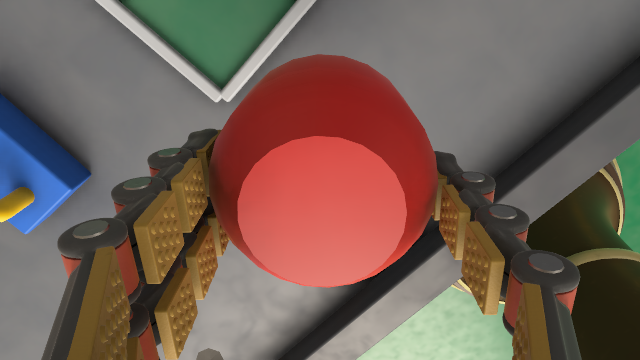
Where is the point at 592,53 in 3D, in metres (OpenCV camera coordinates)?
(0.166, -0.077, 0.267)

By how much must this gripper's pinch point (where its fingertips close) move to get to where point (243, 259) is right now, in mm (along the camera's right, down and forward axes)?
(-59, 55, 161)

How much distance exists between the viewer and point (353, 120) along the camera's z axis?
12.8 centimetres

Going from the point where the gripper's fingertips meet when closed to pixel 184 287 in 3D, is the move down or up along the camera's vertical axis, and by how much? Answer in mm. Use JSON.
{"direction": "down", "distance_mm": 26}

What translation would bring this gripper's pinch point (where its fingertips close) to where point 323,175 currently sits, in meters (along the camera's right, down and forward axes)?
(-0.001, -0.007, -0.040)

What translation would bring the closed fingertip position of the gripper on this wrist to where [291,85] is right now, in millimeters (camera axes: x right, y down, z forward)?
(-11, -34, -33)

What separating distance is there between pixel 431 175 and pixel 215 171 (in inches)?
2.81

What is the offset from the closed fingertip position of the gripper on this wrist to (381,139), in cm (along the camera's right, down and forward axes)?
(1.6, -1.7, -4.0)

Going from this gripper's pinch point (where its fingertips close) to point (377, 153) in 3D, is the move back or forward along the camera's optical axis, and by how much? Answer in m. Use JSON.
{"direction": "back", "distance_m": 0.042}

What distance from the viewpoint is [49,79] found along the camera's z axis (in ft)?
0.91

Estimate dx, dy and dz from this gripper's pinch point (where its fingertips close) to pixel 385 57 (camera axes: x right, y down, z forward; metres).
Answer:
(0.039, -0.081, 0.101)

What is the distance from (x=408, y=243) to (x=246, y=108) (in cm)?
6.9

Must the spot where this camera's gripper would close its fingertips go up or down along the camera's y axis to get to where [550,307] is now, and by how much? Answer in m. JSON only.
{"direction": "down", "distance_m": 0.021}

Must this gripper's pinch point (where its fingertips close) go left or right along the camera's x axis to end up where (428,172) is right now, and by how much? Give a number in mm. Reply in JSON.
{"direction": "right", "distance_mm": 33}

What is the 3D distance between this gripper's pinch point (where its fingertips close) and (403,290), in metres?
0.17

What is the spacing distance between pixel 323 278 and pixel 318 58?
8.2cm

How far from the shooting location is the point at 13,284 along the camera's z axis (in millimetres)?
342

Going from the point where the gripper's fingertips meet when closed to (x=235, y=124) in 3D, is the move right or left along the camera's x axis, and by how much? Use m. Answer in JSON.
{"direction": "left", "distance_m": 0.028}

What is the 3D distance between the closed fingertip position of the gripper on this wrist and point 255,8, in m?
0.14

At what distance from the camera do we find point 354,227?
13.6 centimetres
